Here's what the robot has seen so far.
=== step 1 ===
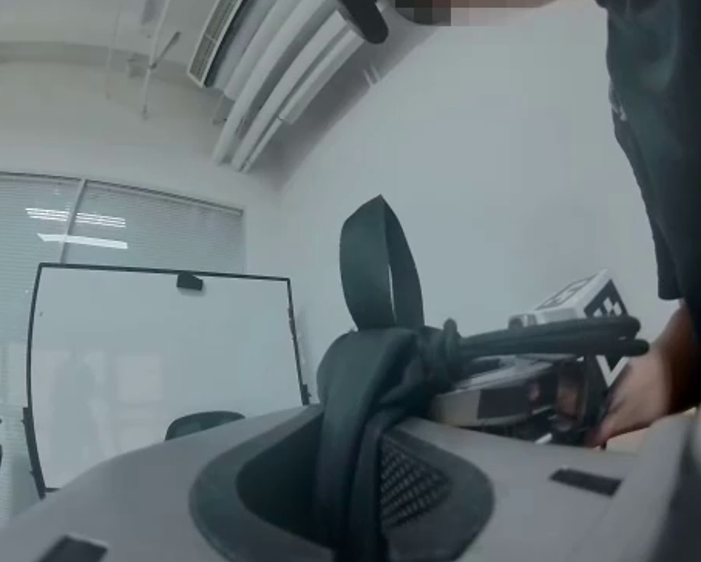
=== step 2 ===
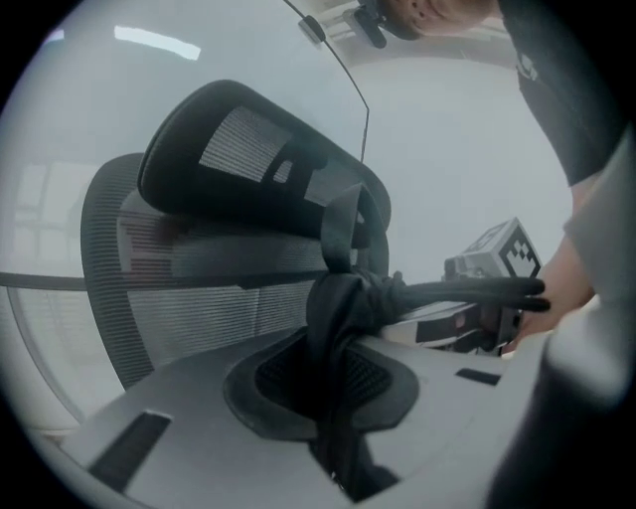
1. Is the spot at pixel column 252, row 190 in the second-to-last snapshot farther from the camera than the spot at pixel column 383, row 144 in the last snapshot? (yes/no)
yes
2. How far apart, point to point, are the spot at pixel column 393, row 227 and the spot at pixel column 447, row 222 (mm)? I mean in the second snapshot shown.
approximately 280 millimeters
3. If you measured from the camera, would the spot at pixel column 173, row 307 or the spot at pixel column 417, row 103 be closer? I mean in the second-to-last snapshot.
the spot at pixel column 173, row 307
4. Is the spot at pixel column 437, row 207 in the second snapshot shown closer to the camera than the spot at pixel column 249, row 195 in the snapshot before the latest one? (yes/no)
yes
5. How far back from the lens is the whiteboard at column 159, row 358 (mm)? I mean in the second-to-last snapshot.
approximately 740 millimeters
